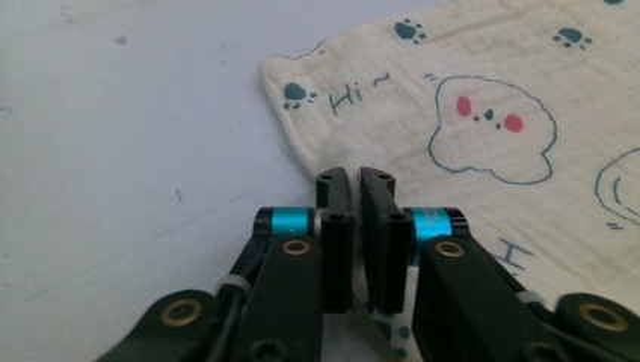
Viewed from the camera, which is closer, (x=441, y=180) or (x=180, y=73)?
(x=441, y=180)

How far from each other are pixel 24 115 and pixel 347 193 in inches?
6.08

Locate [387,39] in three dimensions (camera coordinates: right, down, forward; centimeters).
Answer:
(3.4, -7.2, 16.7)

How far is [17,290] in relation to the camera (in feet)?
0.355

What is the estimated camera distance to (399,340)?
0.273 ft

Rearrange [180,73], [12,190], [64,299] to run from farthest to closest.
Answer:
[180,73] → [12,190] → [64,299]

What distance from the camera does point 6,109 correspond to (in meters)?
0.148

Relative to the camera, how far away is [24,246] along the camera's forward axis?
116mm

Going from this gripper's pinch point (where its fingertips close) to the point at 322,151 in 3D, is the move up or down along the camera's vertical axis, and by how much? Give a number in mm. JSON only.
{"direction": "up", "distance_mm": 18}

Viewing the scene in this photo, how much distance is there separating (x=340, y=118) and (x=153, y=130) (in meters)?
0.081

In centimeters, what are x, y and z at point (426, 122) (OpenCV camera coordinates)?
(4.5, -2.5, 14.0)

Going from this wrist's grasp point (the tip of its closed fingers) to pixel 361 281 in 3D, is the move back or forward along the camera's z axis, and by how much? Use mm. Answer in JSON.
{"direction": "back", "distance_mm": 23}

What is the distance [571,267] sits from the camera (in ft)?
0.357

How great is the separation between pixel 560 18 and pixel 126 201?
0.228 meters

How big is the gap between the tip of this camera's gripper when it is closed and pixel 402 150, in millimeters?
37

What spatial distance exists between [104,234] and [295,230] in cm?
8.0

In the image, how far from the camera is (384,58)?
0.160 metres

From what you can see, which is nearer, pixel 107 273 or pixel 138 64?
pixel 107 273

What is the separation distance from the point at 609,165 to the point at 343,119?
107 mm

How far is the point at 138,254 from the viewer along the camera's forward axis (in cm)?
11.4

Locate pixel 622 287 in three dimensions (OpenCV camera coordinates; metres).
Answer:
(0.098, 0.034, 0.105)

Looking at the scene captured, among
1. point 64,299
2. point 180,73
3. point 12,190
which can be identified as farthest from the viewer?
point 180,73

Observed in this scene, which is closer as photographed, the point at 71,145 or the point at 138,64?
the point at 71,145

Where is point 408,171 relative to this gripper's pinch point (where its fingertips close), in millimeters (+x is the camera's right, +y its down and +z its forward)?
(23, -11, 10)

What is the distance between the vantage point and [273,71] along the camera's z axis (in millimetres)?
157

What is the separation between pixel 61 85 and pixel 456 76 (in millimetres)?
188

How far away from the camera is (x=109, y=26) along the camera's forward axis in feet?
0.580
